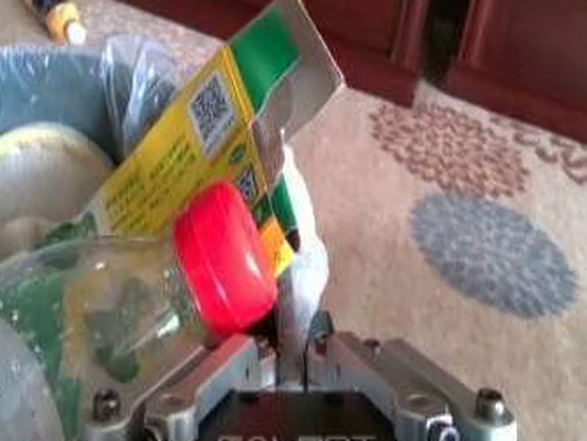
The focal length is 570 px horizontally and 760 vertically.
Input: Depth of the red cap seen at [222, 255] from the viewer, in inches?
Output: 6.2in
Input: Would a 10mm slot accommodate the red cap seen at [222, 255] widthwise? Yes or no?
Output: No
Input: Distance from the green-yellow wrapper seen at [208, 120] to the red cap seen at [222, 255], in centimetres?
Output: 6.9cm
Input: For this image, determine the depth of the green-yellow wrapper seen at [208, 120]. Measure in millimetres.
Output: 219mm
